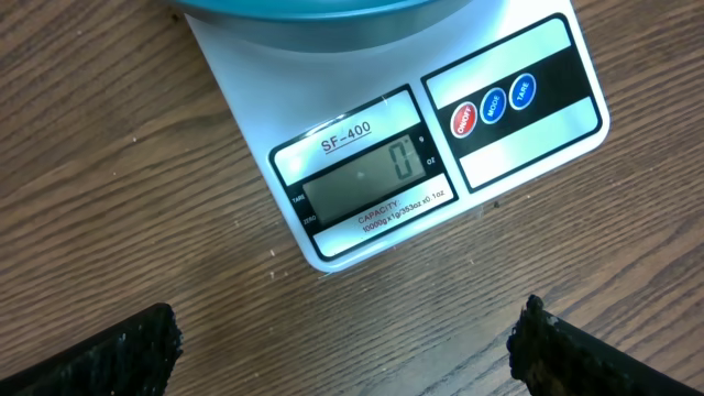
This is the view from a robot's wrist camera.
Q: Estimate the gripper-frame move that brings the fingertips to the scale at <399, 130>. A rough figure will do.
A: Move the gripper 2 centimetres to the right, 3 centimetres up and 8 centimetres forward.
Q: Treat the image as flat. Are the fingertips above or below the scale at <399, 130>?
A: In the image, the fingertips are below the scale at <399, 130>.
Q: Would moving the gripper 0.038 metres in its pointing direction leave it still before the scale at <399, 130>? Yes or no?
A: Yes.
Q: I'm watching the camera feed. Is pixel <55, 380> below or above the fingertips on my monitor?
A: In the picture, pixel <55, 380> is below the fingertips.
